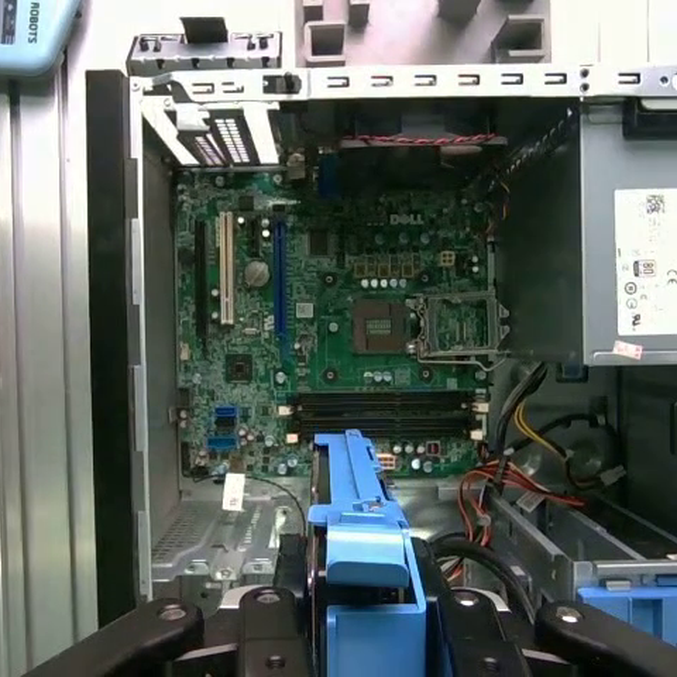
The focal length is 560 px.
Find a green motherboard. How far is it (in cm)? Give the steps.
Position in the image: (333, 313)
Endpoints: (179, 324), (499, 324)
Apparent span = 499 - 179 = 320 px
True span ≈ 24.4 cm
Depth = focal length × true span / apparent span = 560 × 24.4 / 320 = 42.7 cm
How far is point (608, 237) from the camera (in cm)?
29.6
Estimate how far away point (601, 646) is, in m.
0.095
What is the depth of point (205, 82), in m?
0.280
